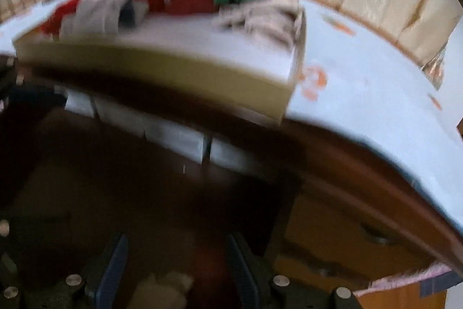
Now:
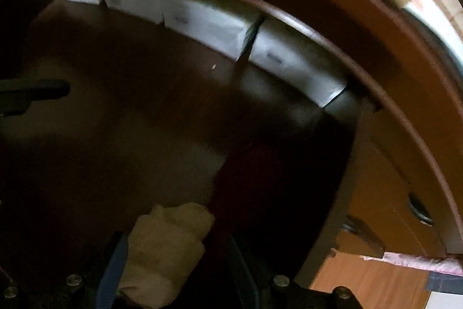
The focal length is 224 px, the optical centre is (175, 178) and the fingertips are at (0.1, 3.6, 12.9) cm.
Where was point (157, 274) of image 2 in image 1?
out of view
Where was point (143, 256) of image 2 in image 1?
[143, 304]
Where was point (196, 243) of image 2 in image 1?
[181, 297]
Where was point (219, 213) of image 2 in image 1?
[196, 275]
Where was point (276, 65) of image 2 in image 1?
[229, 162]
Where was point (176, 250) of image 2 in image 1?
[167, 301]
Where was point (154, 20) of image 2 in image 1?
[137, 134]
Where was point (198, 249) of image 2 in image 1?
[182, 302]
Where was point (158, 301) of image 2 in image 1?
out of view
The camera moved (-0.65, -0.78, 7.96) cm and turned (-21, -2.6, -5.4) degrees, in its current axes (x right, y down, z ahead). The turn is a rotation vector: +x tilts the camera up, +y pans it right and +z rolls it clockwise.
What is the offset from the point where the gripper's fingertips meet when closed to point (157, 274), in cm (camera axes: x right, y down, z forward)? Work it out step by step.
Match in image 1: out of view, so can't triangulate
Depth ≈ 13.3 cm
Right of the camera ≈ -1.1 cm
Down from the camera ≈ 6.1 cm
From the fingertips = (right, down, depth) - fingertips = (-1.1, 6.1, 13.3) - (0.1, 3.6, 12.9) = (-1.2, 2.5, 0.4) cm
If I closed now, would that point be between the fingertips? no
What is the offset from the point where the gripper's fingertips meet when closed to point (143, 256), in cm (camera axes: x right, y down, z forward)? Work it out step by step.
Match in image 1: (143, 304)
Lens distortion: too large to triangulate
Depth ≈ 13.8 cm
Right of the camera ≈ -2.1 cm
Down from the camera ≈ 5.0 cm
From the fingertips = (right, down, depth) - fingertips = (-2.1, 5.0, 13.8) - (0.1, 3.6, 12.9) = (-2.2, 1.4, 0.9) cm
If I closed now, would that point be between the fingertips? maybe
